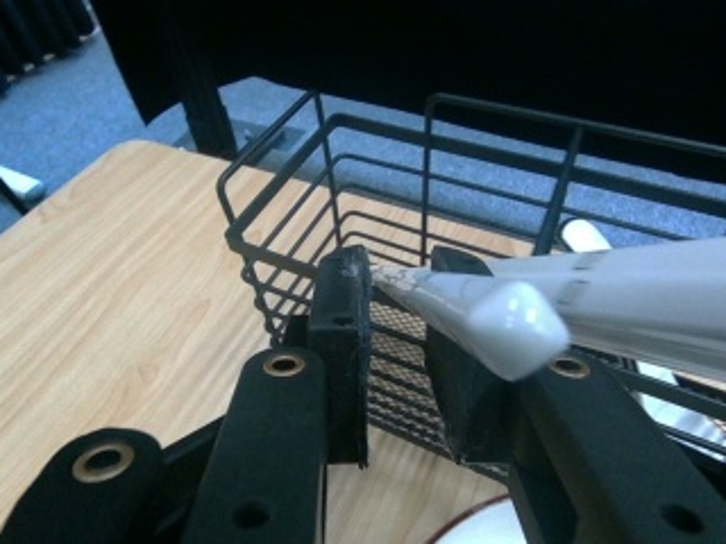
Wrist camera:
Compared with the white ceramic spoon at (665, 311), is point (55, 445) farther from the camera? Yes or no? Yes.
Estimate, in the real 3D scene, the distance from point (532, 388) to the white ceramic spoon at (665, 311). Report lengths in centimeters. 2.0
How far away from the viewer does point (563, 82) sit? Report lengths in centimeters. 87.3
How far is point (538, 391) from where the picture was taken? Report lengths in centimeters. 6.9
Measure point (563, 82) to point (563, 415), straight line. Report lengths in centimeters. 94.2
Judging by depth only, is point (563, 415) nearer to the viewer than point (53, 137)? Yes or no? Yes.
